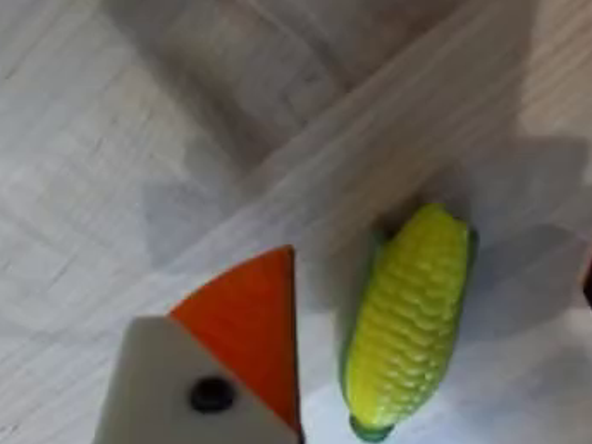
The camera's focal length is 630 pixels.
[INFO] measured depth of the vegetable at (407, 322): 19.6 centimetres
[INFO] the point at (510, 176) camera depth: 20.1 centimetres
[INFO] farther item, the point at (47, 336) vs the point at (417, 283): the point at (47, 336)
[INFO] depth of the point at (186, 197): 19.9 centimetres
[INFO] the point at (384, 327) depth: 19.9 centimetres
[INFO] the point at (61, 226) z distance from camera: 20.3 centimetres
